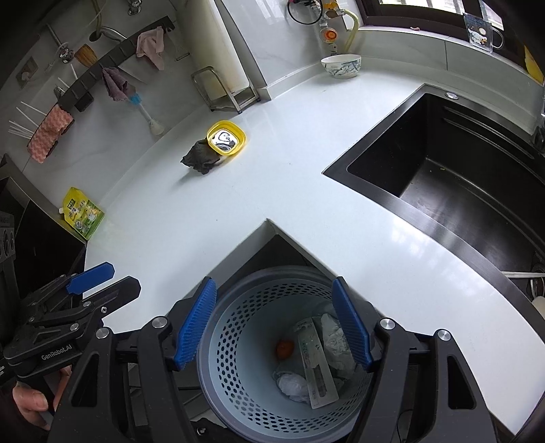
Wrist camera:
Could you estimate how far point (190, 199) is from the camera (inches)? It's about 13.9 in away.
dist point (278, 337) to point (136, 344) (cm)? Around 44.8 cm.
